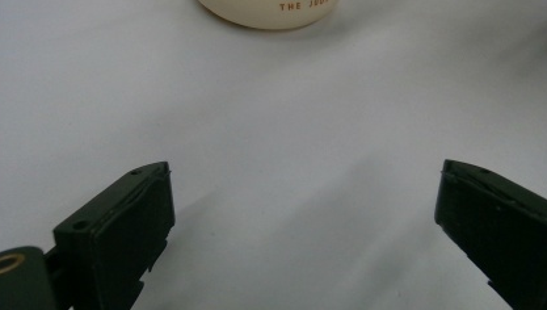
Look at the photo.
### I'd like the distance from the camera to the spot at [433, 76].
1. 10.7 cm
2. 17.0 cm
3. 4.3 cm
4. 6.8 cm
2.

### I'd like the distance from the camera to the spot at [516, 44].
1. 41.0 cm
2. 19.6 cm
2.

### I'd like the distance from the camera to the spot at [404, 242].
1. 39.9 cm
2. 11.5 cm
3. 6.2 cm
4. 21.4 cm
2.

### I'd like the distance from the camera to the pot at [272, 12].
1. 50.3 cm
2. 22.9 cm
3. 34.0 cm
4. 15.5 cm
4.

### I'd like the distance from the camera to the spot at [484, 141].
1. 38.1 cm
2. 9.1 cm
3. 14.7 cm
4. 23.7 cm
3.

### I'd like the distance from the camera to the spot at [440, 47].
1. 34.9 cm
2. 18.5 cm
2.

